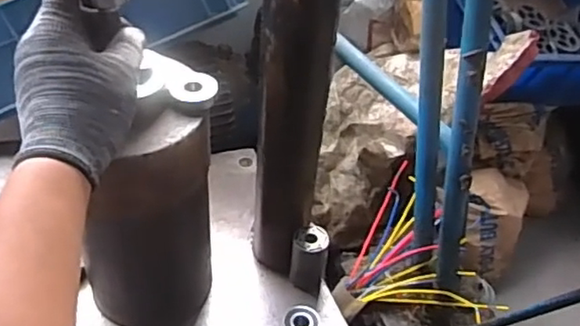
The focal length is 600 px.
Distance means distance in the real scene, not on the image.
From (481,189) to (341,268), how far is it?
452 millimetres

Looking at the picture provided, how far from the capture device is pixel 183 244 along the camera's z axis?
0.577 m

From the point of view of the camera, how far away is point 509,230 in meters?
1.202

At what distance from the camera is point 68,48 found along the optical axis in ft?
1.362

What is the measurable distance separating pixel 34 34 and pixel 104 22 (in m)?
0.058

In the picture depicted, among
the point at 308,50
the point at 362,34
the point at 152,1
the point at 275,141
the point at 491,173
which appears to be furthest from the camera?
the point at 491,173

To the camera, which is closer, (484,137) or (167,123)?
(167,123)

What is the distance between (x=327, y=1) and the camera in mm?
502

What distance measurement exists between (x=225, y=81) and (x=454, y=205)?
0.439 metres

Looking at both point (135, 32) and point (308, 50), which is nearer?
point (135, 32)

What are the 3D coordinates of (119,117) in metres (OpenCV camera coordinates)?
(-0.119, -0.031, 0.427)

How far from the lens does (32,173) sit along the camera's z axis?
37.9 cm

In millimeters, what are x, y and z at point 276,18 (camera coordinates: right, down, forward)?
(-11, -119, 506)

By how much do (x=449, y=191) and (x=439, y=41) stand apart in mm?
160

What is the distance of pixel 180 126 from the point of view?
49.5 cm

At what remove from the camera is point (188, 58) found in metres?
0.962

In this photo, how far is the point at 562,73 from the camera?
1.179 meters

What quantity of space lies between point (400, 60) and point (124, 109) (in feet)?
1.899

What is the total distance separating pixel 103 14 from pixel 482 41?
1.079ft

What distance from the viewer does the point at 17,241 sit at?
34.4 centimetres

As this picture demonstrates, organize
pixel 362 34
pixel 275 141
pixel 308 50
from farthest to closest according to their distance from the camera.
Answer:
pixel 362 34 → pixel 275 141 → pixel 308 50

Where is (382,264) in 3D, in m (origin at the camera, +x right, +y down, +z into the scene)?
(0.122, 0.135, 0.788)

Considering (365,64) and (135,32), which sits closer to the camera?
(135,32)
